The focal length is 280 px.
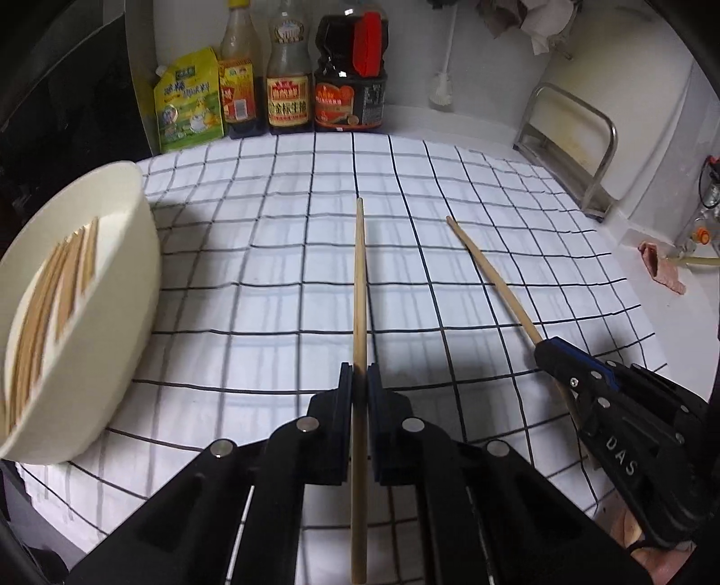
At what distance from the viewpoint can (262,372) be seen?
0.509 ft

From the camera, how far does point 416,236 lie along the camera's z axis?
23.2 centimetres

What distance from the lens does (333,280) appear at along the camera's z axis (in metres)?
0.197

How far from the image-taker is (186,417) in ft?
0.430

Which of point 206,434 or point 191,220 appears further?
point 191,220

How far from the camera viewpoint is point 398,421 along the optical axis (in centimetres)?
8.0

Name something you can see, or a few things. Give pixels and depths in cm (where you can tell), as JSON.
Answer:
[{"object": "yellow pouch", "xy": [186, 103], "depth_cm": 29.4}, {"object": "checked cloth", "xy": [279, 252], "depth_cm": 21.0}, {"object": "pink rag", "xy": [661, 266]}, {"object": "wooden chopstick", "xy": [358, 288], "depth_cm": 15.7}, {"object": "metal rack", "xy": [572, 149], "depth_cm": 28.8}, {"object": "cream bowl", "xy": [130, 288], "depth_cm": 12.0}]

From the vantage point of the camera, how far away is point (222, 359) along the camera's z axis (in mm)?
157

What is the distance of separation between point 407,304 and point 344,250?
0.218 feet

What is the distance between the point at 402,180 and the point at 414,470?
0.288 m

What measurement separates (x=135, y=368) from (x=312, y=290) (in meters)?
0.139

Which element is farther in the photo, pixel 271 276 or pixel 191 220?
pixel 191 220

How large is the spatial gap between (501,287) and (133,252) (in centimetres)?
25.7

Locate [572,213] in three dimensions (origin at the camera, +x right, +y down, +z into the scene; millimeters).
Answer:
(287, -119, 276)

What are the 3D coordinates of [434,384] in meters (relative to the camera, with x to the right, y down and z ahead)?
(0.046, 0.050, 0.158)

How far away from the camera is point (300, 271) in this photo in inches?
7.87

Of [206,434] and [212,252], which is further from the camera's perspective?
[212,252]

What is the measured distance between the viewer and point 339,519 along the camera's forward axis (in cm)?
10.9
